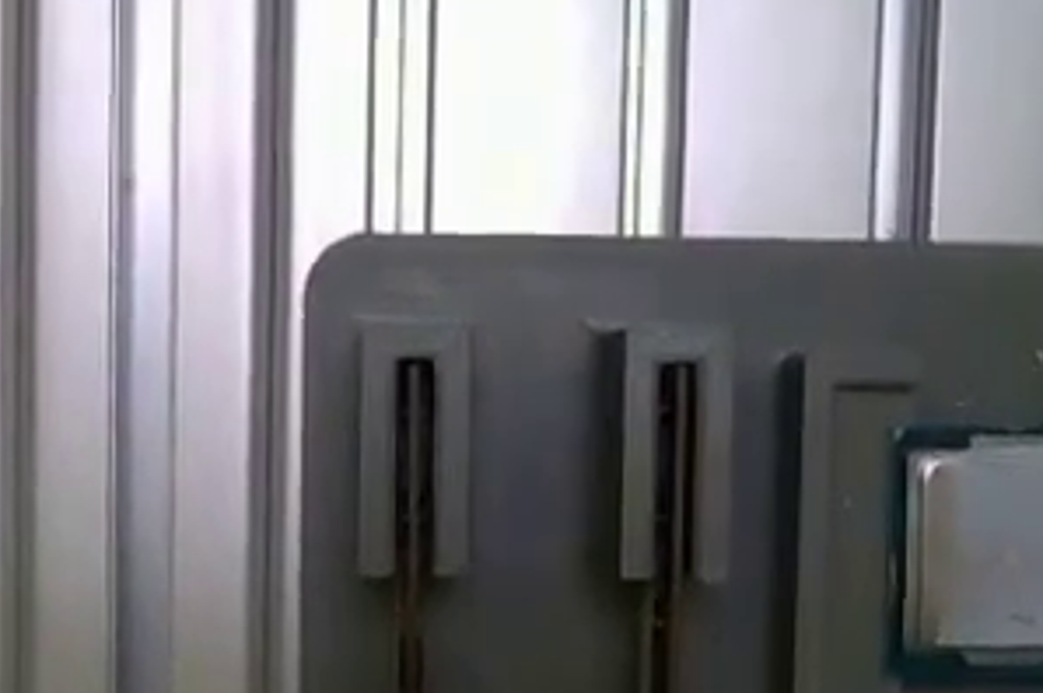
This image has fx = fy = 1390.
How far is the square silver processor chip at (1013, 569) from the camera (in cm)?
20.5
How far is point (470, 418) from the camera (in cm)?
19.0
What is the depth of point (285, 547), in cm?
21.8
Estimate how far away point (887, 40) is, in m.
0.214
